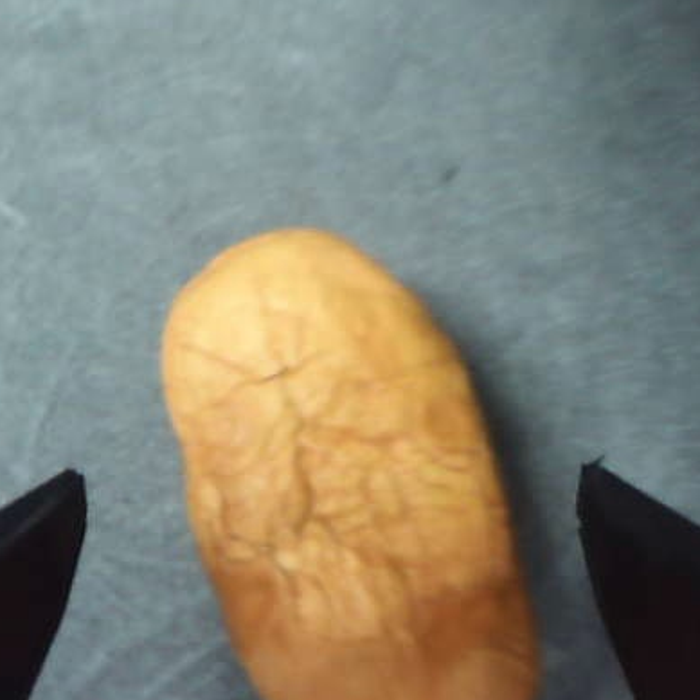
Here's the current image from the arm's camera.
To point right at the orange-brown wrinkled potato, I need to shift 0.1 inches to the right and 0.2 inches down.
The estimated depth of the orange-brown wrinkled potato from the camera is 5.0 inches.
